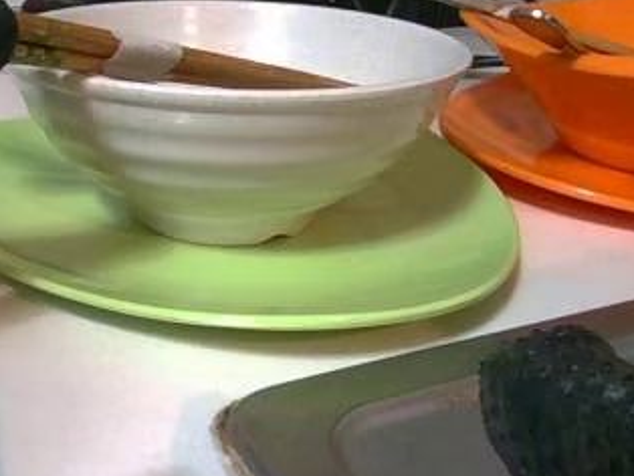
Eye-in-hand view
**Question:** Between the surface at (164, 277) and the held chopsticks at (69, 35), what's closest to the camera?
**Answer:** the held chopsticks at (69, 35)

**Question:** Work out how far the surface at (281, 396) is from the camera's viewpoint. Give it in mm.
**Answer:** 201 mm

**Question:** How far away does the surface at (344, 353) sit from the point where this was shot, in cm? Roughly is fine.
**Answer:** 23 cm

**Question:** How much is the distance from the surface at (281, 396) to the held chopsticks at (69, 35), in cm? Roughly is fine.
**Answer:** 11 cm

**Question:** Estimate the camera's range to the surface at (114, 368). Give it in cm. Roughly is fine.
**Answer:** 21 cm

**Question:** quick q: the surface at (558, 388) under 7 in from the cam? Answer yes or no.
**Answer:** yes

